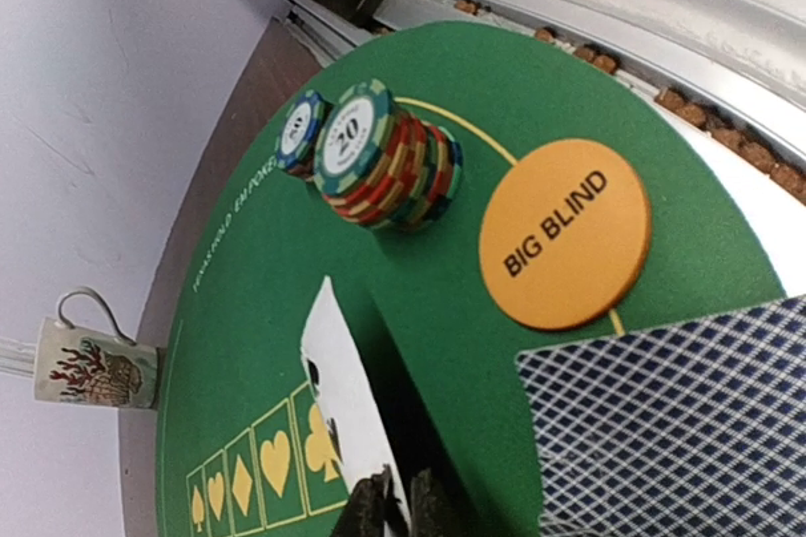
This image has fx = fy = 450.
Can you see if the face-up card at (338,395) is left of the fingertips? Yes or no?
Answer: Yes
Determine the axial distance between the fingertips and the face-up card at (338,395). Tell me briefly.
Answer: 1.6 inches from the fingertips.
